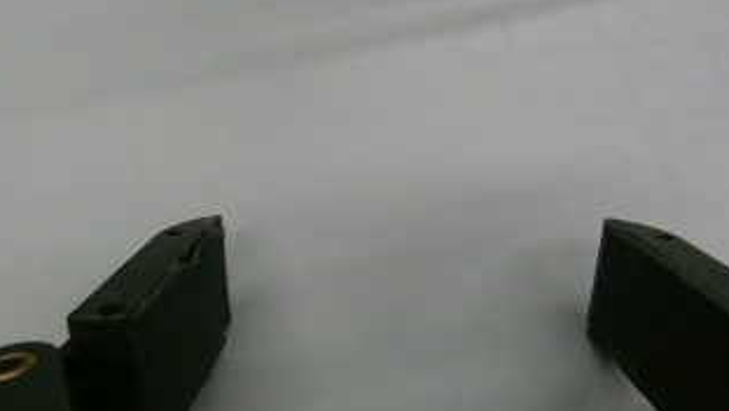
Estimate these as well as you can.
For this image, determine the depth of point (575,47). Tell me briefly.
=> Point (575,47) sits 5.8 inches from the camera.
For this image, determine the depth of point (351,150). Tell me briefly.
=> Point (351,150) sits 5.2 inches from the camera.
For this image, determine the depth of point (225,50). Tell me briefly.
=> Point (225,50) sits 5.9 inches from the camera.
